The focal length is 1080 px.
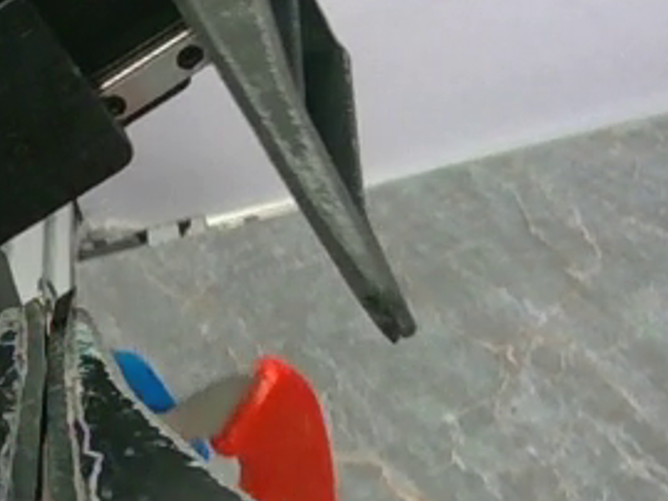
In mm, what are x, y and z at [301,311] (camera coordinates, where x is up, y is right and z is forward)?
(-33, -20, 607)

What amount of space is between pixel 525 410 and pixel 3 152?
358 millimetres

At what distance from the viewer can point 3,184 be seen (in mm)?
220

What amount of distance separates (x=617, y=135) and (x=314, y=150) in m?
0.554

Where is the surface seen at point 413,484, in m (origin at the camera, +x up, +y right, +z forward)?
(-0.103, 0.031, 0.499)

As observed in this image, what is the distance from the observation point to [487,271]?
2.008ft

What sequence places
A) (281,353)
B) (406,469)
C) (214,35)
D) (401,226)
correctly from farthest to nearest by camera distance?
(401,226), (281,353), (406,469), (214,35)

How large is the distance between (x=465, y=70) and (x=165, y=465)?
0.690m

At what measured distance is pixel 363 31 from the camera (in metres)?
0.725

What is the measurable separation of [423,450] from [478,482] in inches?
1.18

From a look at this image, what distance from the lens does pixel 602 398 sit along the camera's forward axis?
0.529m

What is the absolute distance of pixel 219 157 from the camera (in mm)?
751

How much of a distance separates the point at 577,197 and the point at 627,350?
0.428ft

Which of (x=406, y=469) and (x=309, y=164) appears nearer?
(x=309, y=164)

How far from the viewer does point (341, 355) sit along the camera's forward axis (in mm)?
572

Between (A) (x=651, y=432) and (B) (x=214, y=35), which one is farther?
(A) (x=651, y=432)

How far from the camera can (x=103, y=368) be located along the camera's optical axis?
0.116 metres

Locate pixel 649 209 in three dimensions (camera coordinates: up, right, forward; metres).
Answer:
(0.023, 0.162, 0.634)

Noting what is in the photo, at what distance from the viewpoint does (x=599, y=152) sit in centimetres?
68.9

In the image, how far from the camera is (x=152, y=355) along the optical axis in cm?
59.1

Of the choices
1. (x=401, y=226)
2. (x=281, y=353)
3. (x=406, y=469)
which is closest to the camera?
(x=406, y=469)

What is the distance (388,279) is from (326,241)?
0.011 meters

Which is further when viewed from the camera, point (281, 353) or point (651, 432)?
point (281, 353)
